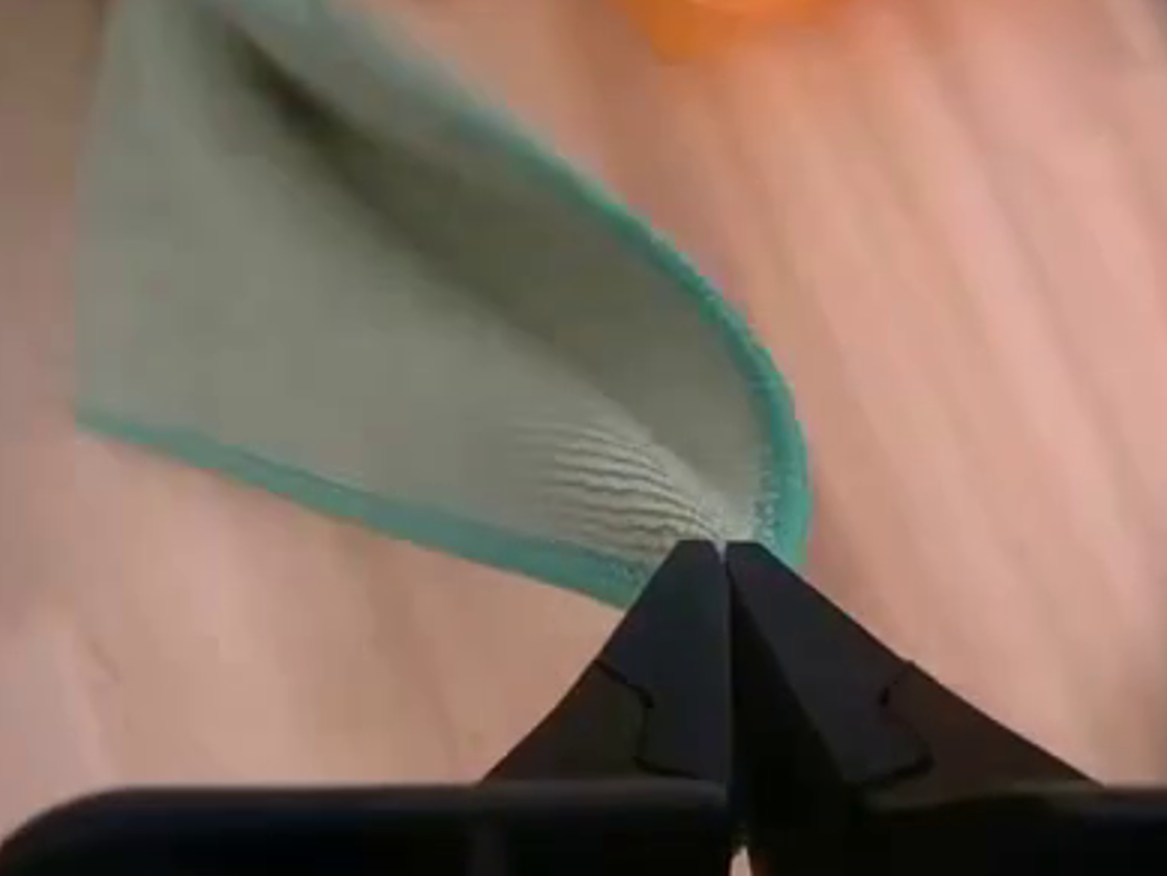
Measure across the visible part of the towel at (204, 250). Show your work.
True size ~ 15.0 cm
Edges: (79, 370), (413, 51)
Size in the image = sqrt((413 - 79)**2 + (370 - 51)**2) = 462 px
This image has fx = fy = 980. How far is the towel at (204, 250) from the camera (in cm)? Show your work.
Depth = focal length * true size / size in the image = 980 * 15.0 / 462 = 31.8 cm
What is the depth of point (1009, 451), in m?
0.357
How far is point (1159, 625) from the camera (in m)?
0.357
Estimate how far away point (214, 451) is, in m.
0.299
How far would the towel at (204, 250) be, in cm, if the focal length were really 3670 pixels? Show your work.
Depth = focal length * true size / size in the image = 3670 * 15.0 / 462 = 119.2 cm
